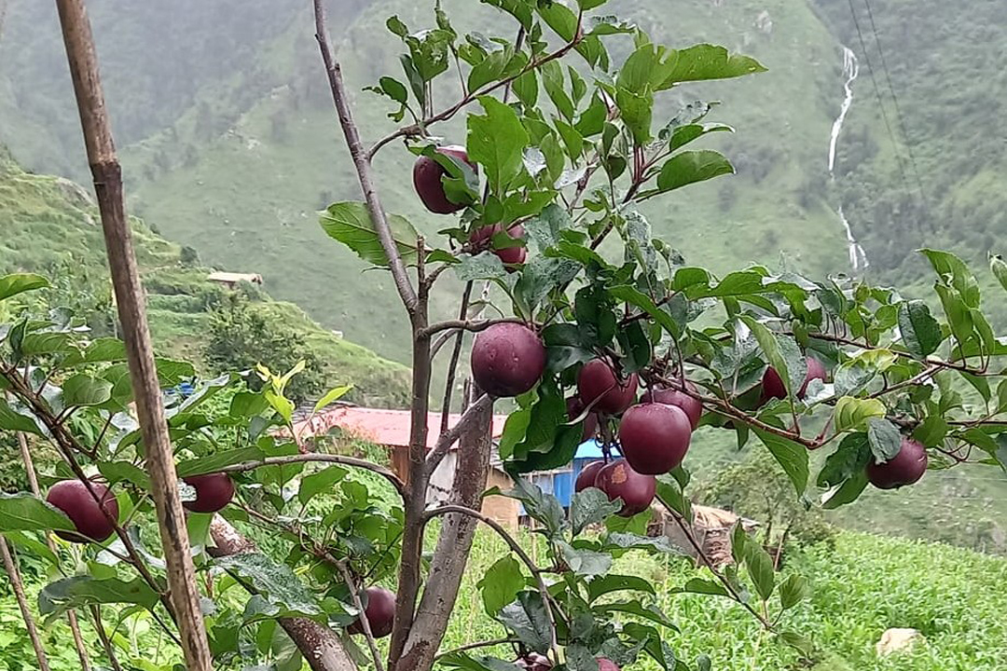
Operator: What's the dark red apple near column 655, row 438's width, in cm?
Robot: Maybe 7.1 cm.
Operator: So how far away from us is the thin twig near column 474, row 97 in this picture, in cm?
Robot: The camera is 143.6 cm from the thin twig near column 474, row 97.
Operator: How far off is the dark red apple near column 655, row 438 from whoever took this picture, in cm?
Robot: It's roughly 131.7 cm from the lens.
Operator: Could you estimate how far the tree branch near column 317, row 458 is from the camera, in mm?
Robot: The tree branch near column 317, row 458 sits about 1370 mm away.
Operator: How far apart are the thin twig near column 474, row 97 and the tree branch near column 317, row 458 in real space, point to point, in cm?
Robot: roughly 40.1 cm
